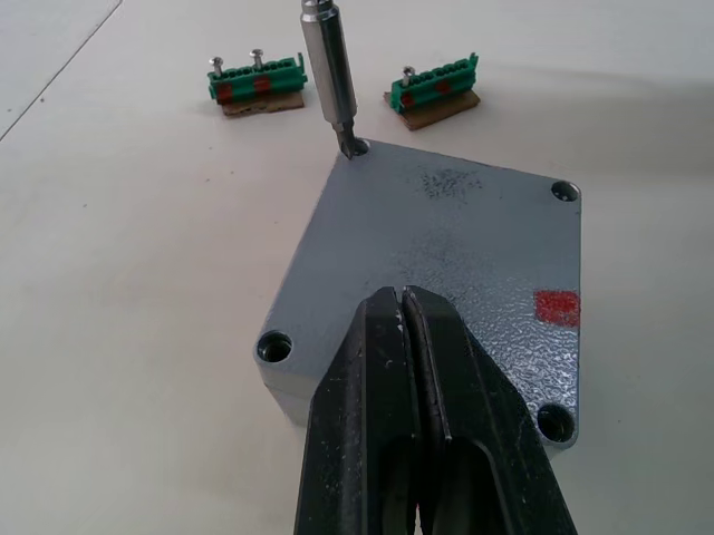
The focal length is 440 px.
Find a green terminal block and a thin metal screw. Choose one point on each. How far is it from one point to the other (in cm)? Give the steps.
Green terminal block: pixel (442, 83), depth ≈ 21.0 cm
Thin metal screw: pixel (407, 71), depth ≈ 20.1 cm
Offset across the image ≈ 1.8 cm
Depth offset = 21.0 − 20.1 = 0.9 cm
Total distance = √(offset across the image² + depth offset²) = √(1.8² + 0.9²) = 2.0 cm
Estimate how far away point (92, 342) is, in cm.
15.1
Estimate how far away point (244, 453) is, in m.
0.133
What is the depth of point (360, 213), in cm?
11.7
